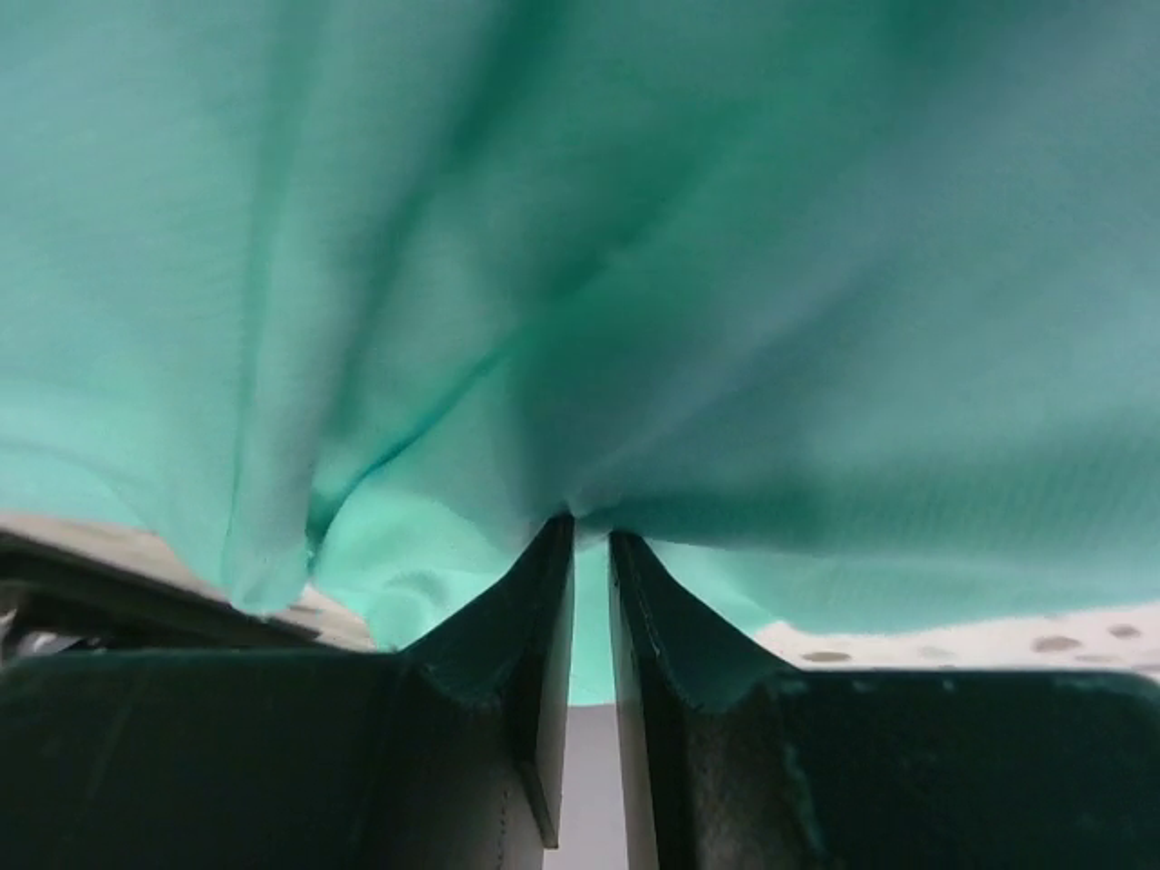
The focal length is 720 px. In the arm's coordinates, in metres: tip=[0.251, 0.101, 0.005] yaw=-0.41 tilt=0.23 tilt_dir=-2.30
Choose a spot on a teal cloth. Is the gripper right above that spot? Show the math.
Teal cloth: pixel (774, 289)
Spot straight below the gripper: (589, 513)
Gap right in the image: about 0.028 m
Gap up in the image: about 0.055 m
Image right, in the arm's axes = (cos(yaw), sin(yaw)) = (cos(-0.41), sin(-0.41)) = (0.917, -0.399)
Image up, in the arm's axes = (-sin(yaw), cos(yaw)) = (0.399, 0.917)
Move = gap right * image right + gap up * image up = 0.028 * (0.917, -0.399) + 0.055 * (0.399, 0.917) = (0.048, 0.039) m
New position = tip + move = (0.251, 0.101) + (0.048, 0.039) = (0.299, 0.140) m
Length of the move = sqrt(0.048^2 + 0.039^2) = 0.062 m
Lined up (within 0.02 m)? 0.062 >= 0.02, so no
